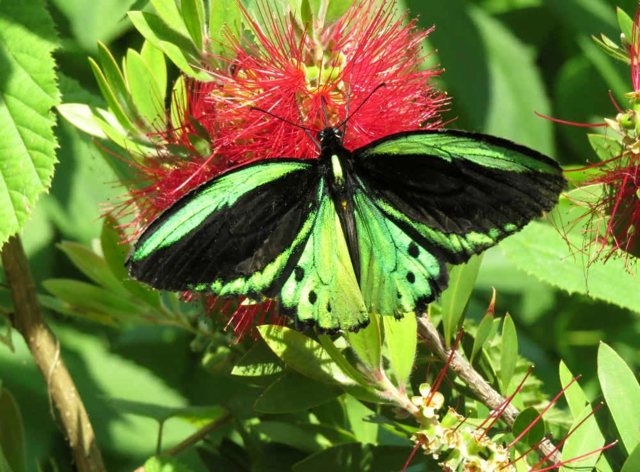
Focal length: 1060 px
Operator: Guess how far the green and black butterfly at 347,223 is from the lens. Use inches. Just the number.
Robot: 12.9
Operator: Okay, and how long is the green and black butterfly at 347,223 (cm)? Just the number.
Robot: 13.0
